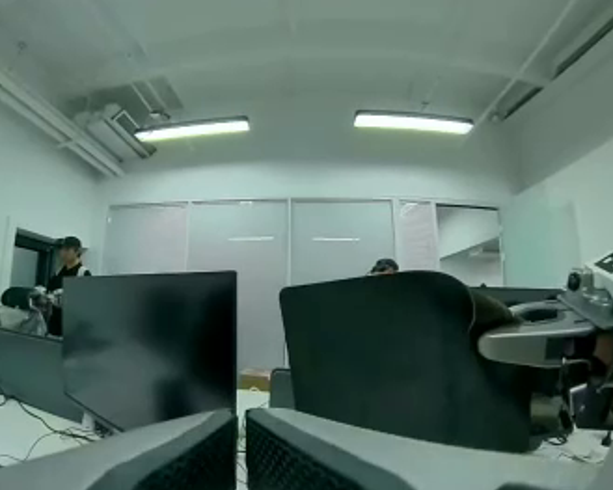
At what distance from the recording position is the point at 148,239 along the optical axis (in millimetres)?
3033

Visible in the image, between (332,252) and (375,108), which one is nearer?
(332,252)

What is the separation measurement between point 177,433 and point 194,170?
3.60 meters

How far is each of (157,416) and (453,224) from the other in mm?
3635

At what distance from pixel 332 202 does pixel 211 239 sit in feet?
4.74

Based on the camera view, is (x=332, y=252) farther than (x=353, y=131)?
No

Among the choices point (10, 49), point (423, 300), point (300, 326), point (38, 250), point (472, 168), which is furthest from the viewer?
point (472, 168)

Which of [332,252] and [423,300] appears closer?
[423,300]

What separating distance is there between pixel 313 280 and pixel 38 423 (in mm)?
2714

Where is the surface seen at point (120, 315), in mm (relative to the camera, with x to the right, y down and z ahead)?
(-382, 146, 486)

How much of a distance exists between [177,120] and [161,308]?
3.75 meters

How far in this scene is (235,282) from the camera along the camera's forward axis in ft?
1.31

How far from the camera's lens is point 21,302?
1264mm

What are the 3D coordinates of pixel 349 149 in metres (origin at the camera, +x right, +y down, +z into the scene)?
(0.538, -1.145, 3.438)

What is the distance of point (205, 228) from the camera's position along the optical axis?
122.10 inches

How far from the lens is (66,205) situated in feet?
8.29

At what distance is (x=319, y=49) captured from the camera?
8.300 ft

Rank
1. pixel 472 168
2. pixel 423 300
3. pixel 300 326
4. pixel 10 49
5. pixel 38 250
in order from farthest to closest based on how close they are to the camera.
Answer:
pixel 472 168 → pixel 38 250 → pixel 10 49 → pixel 300 326 → pixel 423 300

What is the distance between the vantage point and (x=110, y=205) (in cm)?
309.5

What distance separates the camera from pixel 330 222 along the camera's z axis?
3217mm

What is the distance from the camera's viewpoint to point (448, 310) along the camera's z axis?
0.791 ft

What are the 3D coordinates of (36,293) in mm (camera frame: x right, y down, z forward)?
(-1826, 307, 1345)

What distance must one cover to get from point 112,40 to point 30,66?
37.74 inches
